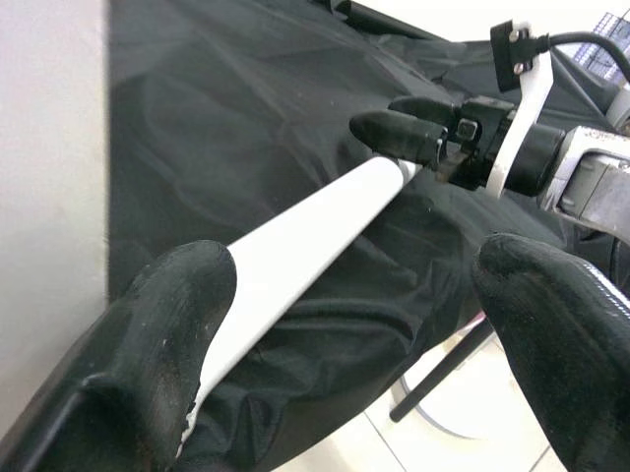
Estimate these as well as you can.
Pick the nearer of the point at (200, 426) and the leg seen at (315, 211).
point at (200, 426)
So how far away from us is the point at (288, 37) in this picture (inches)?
18.2
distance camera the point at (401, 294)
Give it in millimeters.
224
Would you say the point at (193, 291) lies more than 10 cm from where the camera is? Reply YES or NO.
NO.
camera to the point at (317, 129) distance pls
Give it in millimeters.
318
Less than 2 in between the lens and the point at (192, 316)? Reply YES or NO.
NO.
